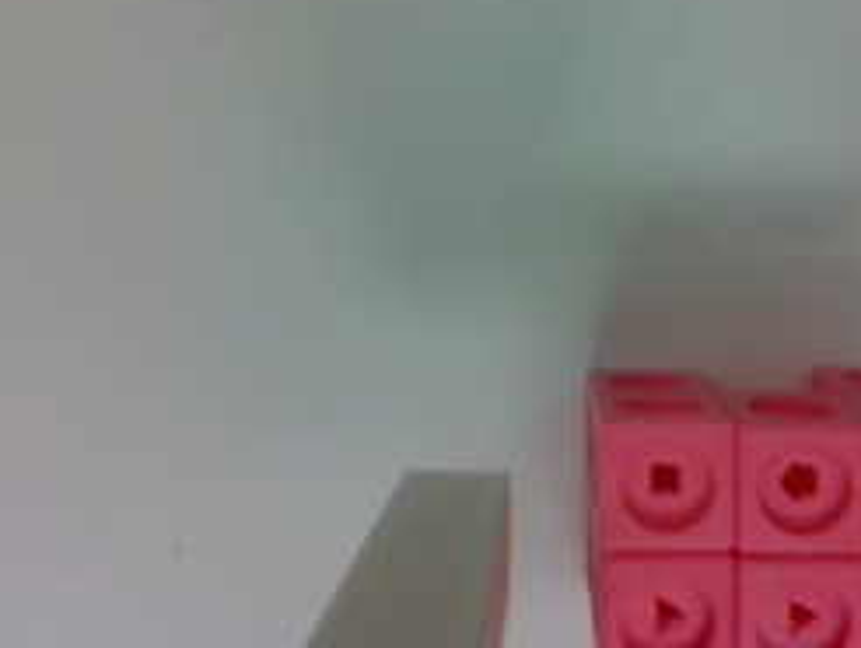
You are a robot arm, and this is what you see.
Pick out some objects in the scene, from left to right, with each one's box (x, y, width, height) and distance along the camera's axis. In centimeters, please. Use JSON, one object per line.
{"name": "pink linking cube block", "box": [588, 371, 147, 182], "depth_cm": 15.8}
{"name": "pink linking cube block", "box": [595, 553, 140, 95], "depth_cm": 15.9}

